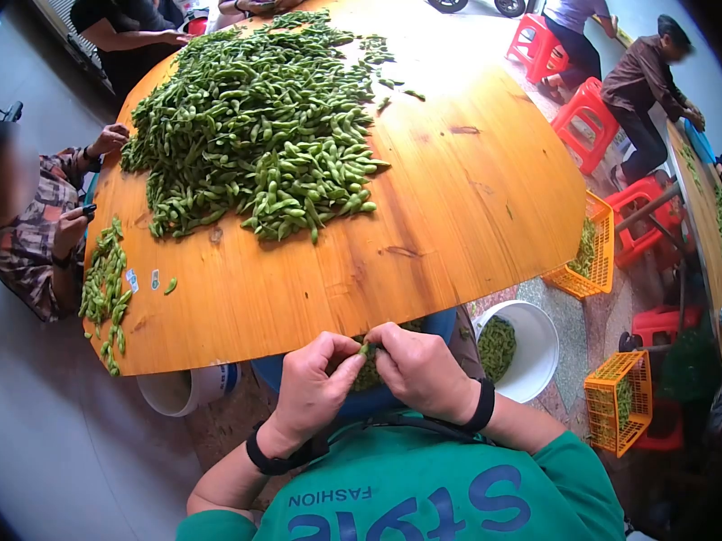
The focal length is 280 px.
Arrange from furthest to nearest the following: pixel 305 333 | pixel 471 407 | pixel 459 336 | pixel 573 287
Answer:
1. pixel 573 287
2. pixel 459 336
3. pixel 305 333
4. pixel 471 407

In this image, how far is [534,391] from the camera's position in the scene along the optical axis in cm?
71.7

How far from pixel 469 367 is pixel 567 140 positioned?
5.139 ft

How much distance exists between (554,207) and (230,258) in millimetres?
506

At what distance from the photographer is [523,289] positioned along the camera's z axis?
1.115 metres

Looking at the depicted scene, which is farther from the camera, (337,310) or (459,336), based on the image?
(459,336)

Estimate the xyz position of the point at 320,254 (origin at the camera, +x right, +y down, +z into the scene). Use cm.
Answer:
(-5.3, -2.1, 36.3)

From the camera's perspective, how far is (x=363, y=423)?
37.8 cm

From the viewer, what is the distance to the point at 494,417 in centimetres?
24.5

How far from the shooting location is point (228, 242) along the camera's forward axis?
1.240ft

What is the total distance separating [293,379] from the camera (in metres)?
0.244

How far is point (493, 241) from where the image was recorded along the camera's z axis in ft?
1.148

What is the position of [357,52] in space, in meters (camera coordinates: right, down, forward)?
(0.002, -0.471, 0.467)

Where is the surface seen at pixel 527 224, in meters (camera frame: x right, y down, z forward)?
(0.246, -0.066, 0.352)

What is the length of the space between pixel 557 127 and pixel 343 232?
1.701 m

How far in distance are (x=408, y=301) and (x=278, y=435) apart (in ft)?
0.710

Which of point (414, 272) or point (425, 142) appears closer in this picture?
point (414, 272)

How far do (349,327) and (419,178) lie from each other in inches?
9.01

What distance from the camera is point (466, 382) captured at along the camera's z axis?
26.0 centimetres

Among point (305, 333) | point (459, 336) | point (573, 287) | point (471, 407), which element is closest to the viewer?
point (471, 407)

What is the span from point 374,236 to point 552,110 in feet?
6.925

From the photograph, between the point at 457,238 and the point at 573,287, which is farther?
the point at 573,287

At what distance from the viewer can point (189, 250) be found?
0.380 meters
